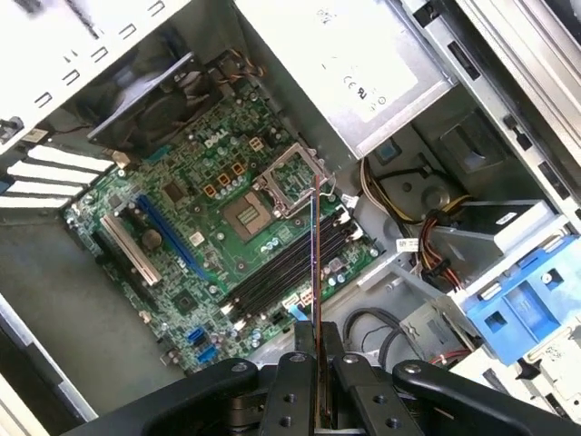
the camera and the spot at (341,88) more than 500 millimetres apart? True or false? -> false
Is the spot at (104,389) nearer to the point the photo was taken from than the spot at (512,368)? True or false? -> false
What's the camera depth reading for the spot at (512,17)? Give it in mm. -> ~206 millimetres
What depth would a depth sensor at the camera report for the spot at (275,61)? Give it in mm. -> ~240 millimetres
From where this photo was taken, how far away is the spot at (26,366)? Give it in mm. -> ~225 millimetres
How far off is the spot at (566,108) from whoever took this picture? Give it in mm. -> ~208 millimetres
